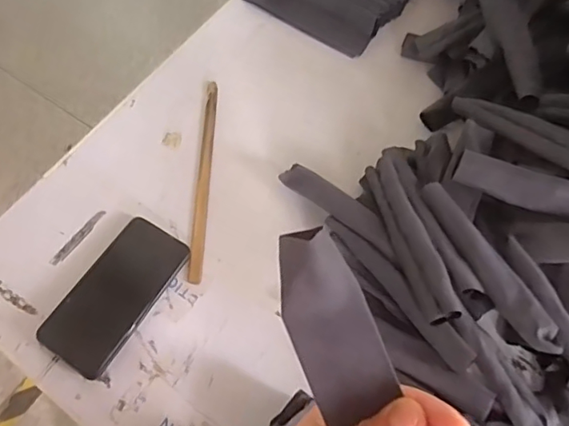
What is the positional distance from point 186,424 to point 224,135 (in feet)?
1.075

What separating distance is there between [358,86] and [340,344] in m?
0.477

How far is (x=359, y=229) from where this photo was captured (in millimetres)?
560

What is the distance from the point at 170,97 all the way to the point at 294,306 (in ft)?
1.459

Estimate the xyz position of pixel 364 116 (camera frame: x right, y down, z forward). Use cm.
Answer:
(9.6, -12.4, 67.8)

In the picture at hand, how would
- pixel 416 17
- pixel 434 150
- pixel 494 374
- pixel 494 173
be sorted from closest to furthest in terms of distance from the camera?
pixel 494 374
pixel 494 173
pixel 434 150
pixel 416 17

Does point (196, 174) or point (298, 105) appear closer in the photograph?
point (196, 174)

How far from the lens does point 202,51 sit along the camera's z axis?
0.695 meters

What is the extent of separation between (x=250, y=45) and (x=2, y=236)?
16.07 inches

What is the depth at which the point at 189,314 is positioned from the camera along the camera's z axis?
539 millimetres

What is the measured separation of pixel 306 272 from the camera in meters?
0.283

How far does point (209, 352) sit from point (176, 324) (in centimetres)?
4.4

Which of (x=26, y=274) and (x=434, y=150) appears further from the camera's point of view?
(x=434, y=150)

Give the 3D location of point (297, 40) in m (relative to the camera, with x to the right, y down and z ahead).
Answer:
(0.014, -0.242, 0.729)

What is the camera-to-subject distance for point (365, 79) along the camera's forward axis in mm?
708

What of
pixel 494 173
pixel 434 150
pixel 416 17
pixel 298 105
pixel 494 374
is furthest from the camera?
pixel 416 17

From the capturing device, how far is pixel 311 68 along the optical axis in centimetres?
70.8

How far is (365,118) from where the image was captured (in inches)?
26.63

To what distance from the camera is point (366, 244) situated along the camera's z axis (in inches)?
21.83

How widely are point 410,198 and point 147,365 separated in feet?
1.032

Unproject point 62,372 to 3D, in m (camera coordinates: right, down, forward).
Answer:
(-0.220, 0.156, 0.496)

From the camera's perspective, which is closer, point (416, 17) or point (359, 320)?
point (359, 320)

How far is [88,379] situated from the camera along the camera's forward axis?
49.2 centimetres
